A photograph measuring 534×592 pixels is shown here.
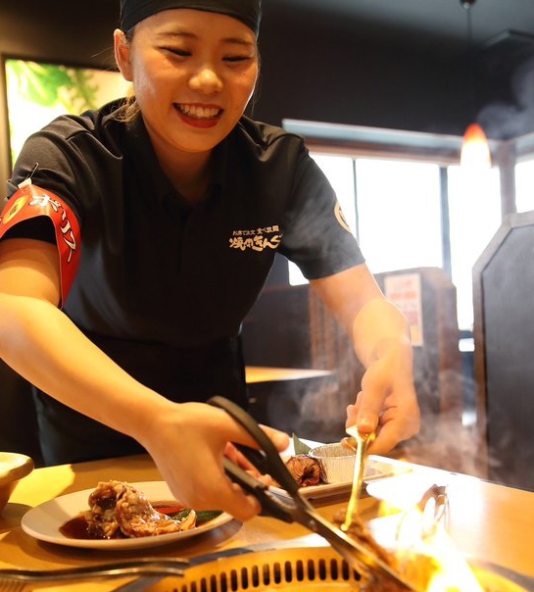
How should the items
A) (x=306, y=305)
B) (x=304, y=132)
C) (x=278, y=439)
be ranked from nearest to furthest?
1. (x=278, y=439)
2. (x=306, y=305)
3. (x=304, y=132)

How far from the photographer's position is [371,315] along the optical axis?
1.33m

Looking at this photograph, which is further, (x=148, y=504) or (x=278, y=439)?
(x=148, y=504)

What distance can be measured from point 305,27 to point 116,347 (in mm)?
4681

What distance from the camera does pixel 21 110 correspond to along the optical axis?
14.0 ft

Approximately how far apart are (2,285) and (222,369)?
2.55 feet

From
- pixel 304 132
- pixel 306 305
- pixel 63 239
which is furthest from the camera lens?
pixel 304 132

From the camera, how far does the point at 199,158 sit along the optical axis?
1.47 meters

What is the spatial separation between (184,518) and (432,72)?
6.32 m

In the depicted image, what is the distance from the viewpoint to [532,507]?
3.17ft

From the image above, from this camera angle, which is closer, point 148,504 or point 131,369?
point 148,504

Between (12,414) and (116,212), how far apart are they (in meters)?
3.22

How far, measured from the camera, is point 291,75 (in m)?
5.46

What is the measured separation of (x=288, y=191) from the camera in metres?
1.53

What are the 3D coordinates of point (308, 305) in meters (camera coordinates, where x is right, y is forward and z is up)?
(0.25, 3.91, -0.06)

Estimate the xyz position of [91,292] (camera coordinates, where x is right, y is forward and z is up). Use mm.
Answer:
(-407, 1473, 8)

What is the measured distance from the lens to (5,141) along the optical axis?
4241mm

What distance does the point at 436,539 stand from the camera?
0.80 metres

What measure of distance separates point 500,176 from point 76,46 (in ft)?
16.3

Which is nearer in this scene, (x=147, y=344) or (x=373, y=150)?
(x=147, y=344)

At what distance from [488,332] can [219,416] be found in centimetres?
199

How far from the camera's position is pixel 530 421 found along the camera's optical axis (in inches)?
90.8

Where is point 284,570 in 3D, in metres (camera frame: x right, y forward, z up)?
(0.02, 0.72, -0.31)
